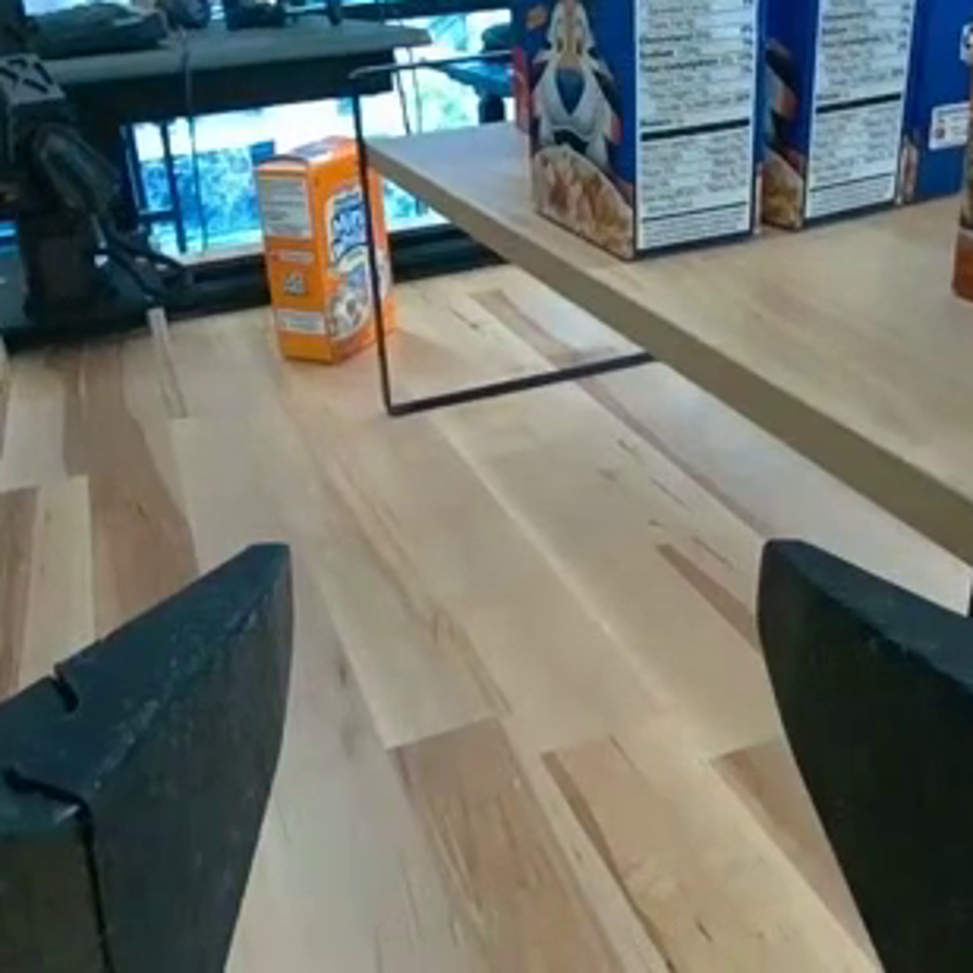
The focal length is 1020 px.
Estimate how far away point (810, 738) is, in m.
0.093
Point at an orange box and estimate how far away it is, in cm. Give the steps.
Pixel: (307, 181)
Edge pixels: (314, 145), (340, 357)
Size in pixels = √((340 - 314)² + (357 - 145)²) = 214 px
Actual size ≈ 12.8 cm
Distance from the camera = focal length × actual size / size in pixels = 1020 × 12.8 / 214 = 61.0 cm
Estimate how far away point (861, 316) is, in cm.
23.8
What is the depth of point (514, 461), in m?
0.502
